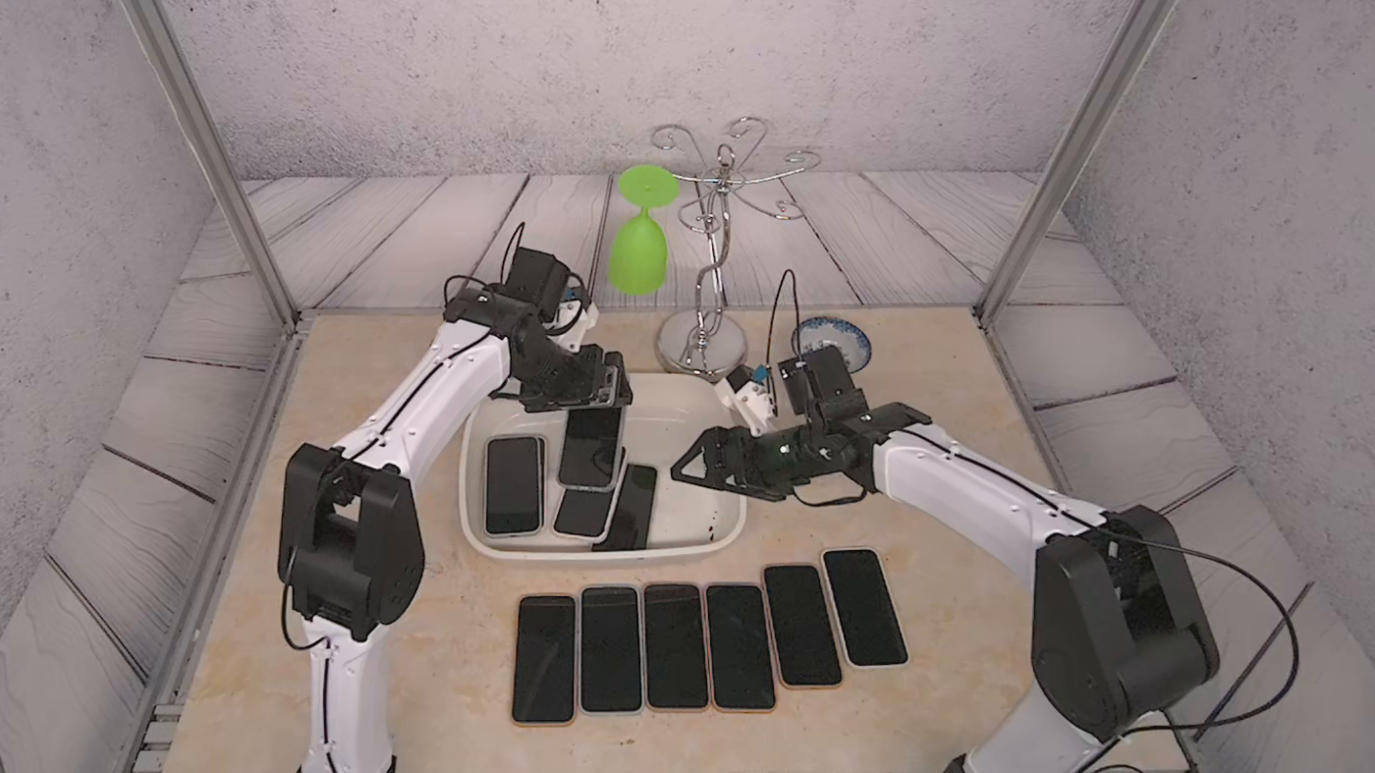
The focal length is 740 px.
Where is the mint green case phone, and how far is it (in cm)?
(517, 479), 98.3 cm
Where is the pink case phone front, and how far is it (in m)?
(736, 671), 0.849 m
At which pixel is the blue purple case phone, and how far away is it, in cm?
(867, 612), 90.1 cm
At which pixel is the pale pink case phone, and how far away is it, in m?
(806, 655), 0.868 m
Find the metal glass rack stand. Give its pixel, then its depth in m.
(707, 343), 1.174 m
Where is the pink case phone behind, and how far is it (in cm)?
(672, 620), 88.7 cm
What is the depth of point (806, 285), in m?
1.241
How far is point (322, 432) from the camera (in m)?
1.090
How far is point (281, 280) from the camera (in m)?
1.217
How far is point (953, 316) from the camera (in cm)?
124.1
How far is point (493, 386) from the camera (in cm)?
66.3
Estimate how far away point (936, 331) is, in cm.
122.4
